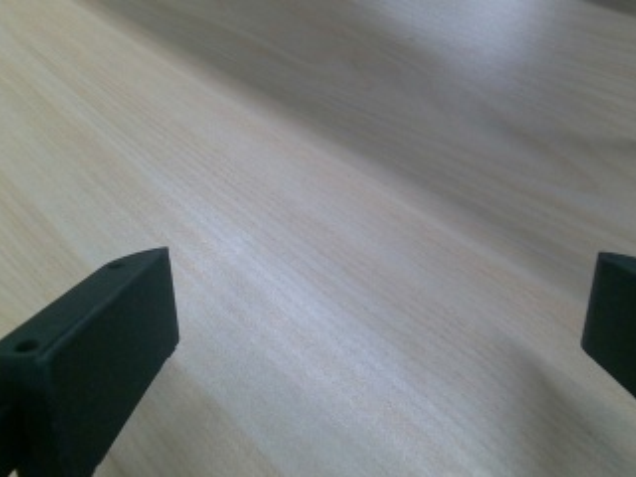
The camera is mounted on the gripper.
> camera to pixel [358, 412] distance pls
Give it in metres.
Roughly 0.081 metres.
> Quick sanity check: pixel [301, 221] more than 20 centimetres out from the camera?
No.
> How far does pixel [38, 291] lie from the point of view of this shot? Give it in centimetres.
Roughly 9.9 centimetres.
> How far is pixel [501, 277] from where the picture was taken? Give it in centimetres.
Roughly 9.9 centimetres.
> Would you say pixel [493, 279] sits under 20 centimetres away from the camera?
Yes.
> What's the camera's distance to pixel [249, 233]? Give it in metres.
Roughly 0.108 metres.
